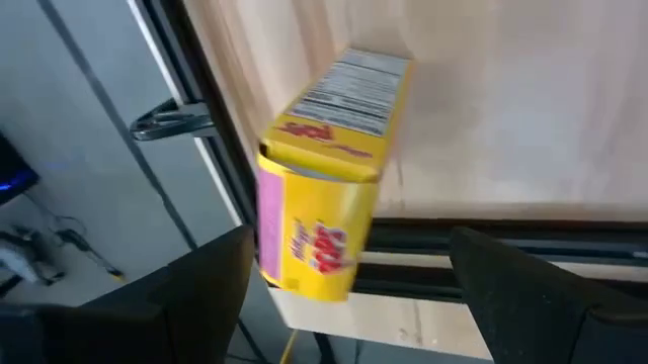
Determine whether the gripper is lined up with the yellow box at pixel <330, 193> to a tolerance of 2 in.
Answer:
yes
